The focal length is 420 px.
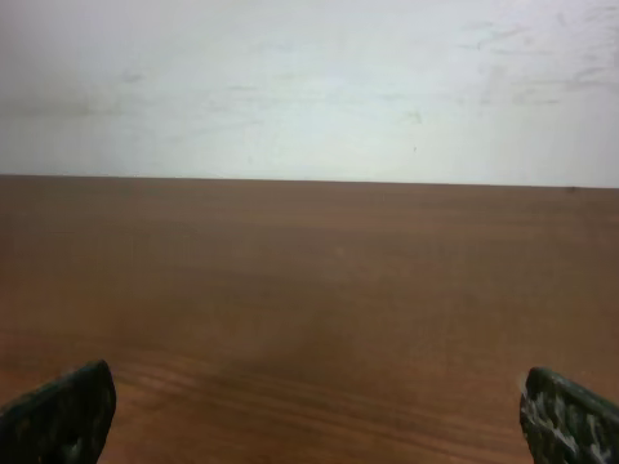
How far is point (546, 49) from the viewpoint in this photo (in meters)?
0.48

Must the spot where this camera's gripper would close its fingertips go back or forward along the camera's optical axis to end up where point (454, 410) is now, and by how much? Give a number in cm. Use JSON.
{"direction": "forward", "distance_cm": 18.4}

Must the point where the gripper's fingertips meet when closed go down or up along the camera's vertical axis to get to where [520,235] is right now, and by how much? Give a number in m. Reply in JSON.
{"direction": "up", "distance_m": 0.031}

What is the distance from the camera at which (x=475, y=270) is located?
1.351 ft

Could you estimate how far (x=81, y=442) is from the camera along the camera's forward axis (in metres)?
0.08

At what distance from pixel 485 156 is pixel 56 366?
545mm

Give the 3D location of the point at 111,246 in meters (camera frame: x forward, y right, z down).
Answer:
(0.546, -0.255, 0.019)

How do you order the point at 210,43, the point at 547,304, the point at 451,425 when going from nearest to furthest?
the point at 451,425 < the point at 547,304 < the point at 210,43

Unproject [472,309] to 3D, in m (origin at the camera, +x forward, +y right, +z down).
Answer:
(0.361, 0.143, 0.068)

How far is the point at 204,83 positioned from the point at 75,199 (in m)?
0.30

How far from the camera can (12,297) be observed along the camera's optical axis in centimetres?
46.7

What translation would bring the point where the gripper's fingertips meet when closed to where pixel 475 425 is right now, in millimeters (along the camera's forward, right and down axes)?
(171, 105, 91)

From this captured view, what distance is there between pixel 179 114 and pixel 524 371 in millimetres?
601

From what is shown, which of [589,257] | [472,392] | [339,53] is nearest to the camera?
[472,392]

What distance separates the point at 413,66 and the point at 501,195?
0.672 ft

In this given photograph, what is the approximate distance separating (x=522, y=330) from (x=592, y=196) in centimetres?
29.2

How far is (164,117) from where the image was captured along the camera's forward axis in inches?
27.20

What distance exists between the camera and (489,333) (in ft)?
1.10

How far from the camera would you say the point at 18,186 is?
0.80 metres

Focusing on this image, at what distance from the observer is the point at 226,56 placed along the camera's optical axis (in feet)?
1.99

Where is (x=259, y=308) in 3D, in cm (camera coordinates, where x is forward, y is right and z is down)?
(39.8, -4.7, 7.3)

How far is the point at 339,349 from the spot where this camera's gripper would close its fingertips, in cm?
25.4

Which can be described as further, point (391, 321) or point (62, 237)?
point (62, 237)

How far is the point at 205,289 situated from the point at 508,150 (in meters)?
0.42

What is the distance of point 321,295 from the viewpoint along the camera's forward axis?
405mm

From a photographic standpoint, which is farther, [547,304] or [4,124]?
[4,124]

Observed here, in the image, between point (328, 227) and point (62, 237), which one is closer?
point (328, 227)
